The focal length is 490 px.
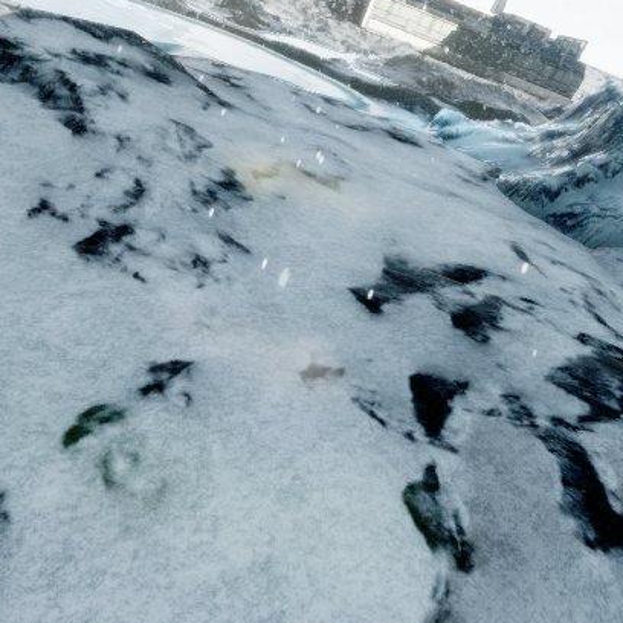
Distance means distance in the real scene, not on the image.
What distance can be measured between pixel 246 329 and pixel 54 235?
191 cm

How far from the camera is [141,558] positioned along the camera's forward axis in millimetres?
2371

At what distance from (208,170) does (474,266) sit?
3.90 metres

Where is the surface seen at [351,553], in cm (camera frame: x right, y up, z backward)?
(20, -127, -281)

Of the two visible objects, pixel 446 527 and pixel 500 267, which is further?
pixel 500 267

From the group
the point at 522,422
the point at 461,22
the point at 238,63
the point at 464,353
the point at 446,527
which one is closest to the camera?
the point at 446,527

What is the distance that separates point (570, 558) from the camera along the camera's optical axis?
3302mm

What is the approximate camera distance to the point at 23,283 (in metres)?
3.57

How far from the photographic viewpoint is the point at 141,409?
9.83 ft

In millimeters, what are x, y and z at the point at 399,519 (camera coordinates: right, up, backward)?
(502, -1199, -3081)

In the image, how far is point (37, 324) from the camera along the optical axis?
3277 mm

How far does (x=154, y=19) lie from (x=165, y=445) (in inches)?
743

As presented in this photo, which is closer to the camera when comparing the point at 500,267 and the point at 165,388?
the point at 165,388

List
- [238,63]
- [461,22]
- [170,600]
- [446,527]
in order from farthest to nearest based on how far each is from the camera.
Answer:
[461,22] → [238,63] → [446,527] → [170,600]

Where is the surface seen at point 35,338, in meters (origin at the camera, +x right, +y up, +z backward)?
(-1.84, -0.16, -3.18)

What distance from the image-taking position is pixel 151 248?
14.4ft

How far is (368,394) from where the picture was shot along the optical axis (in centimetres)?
388

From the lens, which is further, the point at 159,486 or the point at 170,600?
the point at 159,486

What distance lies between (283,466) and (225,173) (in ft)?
14.3

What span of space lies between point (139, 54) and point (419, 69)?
2106 cm

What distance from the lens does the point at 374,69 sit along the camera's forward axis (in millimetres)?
24713

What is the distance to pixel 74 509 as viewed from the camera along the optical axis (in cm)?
240

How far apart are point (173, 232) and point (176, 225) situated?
167 millimetres
